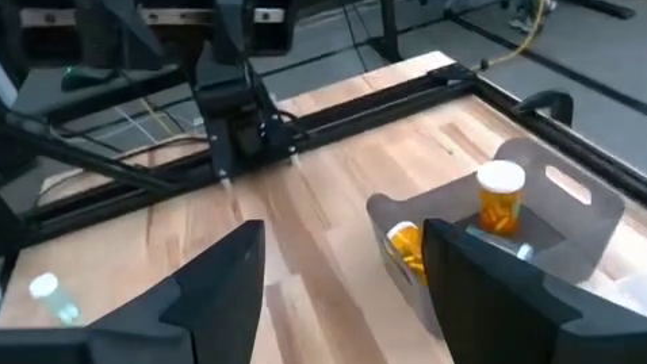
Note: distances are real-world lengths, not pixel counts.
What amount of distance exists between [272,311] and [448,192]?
0.226m

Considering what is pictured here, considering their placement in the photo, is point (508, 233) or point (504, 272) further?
point (508, 233)

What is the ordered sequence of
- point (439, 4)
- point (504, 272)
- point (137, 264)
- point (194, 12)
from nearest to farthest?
point (504, 272)
point (194, 12)
point (137, 264)
point (439, 4)

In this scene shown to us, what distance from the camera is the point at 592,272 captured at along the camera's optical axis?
42.5cm

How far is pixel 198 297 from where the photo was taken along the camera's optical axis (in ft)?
0.219

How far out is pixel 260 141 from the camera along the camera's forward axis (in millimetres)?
657

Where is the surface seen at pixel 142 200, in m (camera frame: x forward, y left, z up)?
(0.638, 0.266, -0.028)

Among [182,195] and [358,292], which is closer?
[358,292]

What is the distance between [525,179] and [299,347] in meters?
0.299

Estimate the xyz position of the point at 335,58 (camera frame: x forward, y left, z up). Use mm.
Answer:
(3032, -80, 863)

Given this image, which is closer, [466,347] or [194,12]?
[466,347]

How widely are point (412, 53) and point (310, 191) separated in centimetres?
251.8

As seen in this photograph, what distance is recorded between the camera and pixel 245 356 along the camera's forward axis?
8.8 cm

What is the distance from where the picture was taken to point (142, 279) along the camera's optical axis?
0.530 m

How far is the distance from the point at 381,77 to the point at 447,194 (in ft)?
1.262

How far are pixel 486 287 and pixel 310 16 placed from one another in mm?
3766

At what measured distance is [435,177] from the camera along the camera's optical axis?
0.576m

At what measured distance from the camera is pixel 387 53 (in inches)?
115.85

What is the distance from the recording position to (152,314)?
0.200ft

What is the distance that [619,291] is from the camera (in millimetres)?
410

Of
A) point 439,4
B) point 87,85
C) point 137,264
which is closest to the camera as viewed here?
point 137,264

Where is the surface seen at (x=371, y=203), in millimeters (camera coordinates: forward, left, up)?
(441, -48, -21)

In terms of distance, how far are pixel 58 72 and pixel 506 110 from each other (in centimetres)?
96.3
